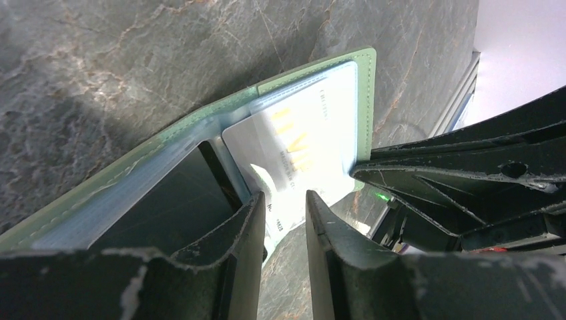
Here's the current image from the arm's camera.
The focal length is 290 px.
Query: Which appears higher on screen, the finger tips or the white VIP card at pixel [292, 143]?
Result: The white VIP card at pixel [292, 143].
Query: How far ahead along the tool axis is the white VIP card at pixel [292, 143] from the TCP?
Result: 0.6 inches.
